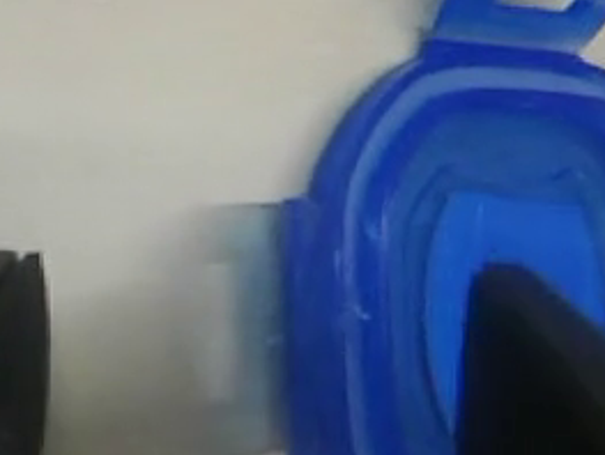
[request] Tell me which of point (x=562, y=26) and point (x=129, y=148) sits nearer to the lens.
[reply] point (x=129, y=148)
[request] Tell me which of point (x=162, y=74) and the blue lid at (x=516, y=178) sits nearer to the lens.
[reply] point (x=162, y=74)
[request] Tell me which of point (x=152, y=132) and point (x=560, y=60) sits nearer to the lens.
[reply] point (x=152, y=132)
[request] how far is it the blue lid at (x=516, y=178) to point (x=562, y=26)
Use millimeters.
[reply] 28 millimetres
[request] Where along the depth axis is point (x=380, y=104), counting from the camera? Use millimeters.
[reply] 170 millimetres
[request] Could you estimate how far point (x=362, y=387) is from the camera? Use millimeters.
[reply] 162 millimetres
